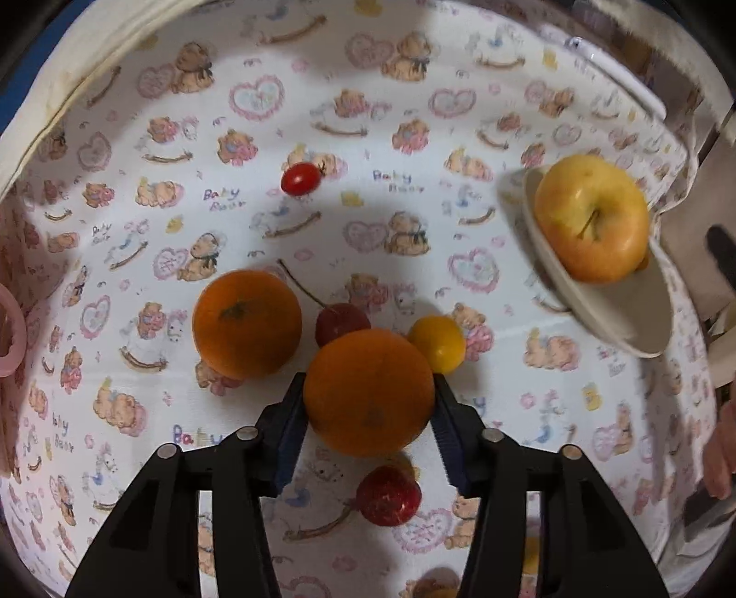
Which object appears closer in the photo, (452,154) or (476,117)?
(476,117)

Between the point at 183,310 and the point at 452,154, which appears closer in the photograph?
the point at 183,310

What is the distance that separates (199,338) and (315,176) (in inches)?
5.12

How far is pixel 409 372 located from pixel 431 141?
0.190 metres

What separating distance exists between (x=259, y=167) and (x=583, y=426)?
0.286 meters

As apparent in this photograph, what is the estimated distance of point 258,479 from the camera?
0.061m

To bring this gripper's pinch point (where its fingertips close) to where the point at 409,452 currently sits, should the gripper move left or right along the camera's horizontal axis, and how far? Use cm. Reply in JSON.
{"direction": "right", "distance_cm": 2.0}

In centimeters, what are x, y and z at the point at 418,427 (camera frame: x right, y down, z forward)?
(1.9, 4.4, 9.5)

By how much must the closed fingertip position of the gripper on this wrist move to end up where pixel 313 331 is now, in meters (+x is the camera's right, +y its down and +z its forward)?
(-0.026, -0.022, 0.011)

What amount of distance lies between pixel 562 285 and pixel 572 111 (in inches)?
6.47

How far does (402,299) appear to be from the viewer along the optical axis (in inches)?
6.05

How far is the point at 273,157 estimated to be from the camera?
0.591ft

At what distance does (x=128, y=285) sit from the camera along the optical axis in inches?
5.59

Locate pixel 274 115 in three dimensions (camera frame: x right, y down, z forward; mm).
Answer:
(-60, -125, 147)

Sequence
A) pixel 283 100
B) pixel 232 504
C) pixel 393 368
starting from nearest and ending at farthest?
pixel 232 504
pixel 393 368
pixel 283 100

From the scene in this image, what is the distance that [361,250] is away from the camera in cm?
16.7

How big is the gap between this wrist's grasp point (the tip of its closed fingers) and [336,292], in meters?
0.050

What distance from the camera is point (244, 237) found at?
16.4cm

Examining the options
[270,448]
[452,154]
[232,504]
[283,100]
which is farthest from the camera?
[452,154]

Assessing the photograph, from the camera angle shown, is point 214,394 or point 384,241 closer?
point 214,394

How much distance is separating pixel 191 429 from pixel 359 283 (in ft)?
0.393

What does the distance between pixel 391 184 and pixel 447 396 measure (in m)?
0.159

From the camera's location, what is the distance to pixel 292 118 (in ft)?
0.503

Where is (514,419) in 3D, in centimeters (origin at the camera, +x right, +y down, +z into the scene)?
(7.9, 6.0, 12.7)

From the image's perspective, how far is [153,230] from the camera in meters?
0.163

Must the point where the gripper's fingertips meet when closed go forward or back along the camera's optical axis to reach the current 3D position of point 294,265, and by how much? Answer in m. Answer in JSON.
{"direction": "forward", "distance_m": 0.027}

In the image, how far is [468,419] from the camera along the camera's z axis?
85 millimetres
